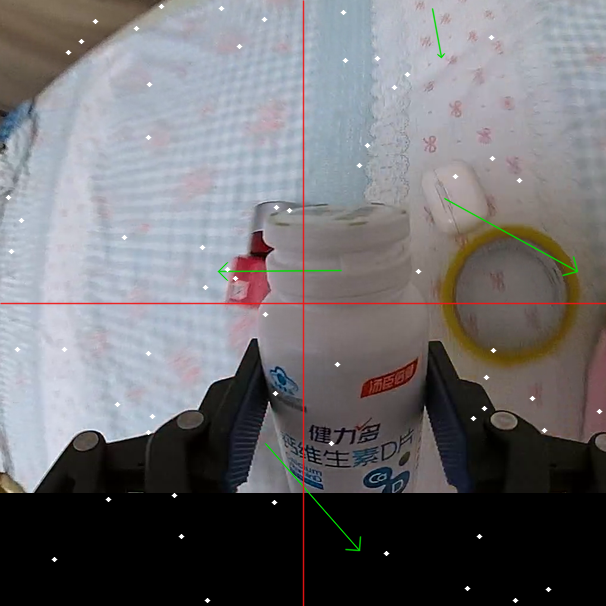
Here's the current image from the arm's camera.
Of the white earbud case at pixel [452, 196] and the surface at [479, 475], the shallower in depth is the surface at [479, 475].
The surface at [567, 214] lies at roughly twenty-two centimetres from the camera.
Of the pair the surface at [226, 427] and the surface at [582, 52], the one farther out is the surface at [582, 52].
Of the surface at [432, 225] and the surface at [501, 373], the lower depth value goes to the surface at [501, 373].
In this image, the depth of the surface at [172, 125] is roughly forty-three centimetres.
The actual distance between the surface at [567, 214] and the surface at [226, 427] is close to twenty-seven centimetres.
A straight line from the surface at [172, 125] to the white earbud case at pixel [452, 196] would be thirty-five centimetres long.
